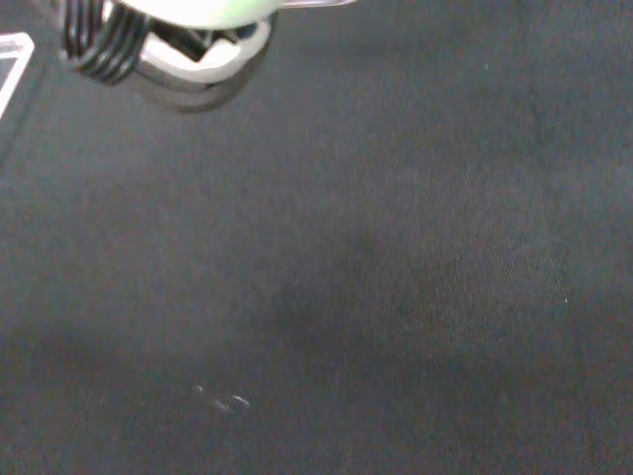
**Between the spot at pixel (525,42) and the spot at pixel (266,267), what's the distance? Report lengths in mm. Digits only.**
139

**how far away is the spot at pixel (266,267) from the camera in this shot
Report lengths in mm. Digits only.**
212

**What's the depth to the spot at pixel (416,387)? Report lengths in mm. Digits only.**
180

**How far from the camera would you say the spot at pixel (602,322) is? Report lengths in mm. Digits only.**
180

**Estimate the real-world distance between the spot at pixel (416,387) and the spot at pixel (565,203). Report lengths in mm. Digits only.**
81

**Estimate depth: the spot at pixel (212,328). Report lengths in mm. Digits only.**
204

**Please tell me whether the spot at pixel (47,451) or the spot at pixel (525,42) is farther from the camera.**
spot at pixel (525,42)

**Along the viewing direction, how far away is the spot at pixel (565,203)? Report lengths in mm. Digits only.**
204

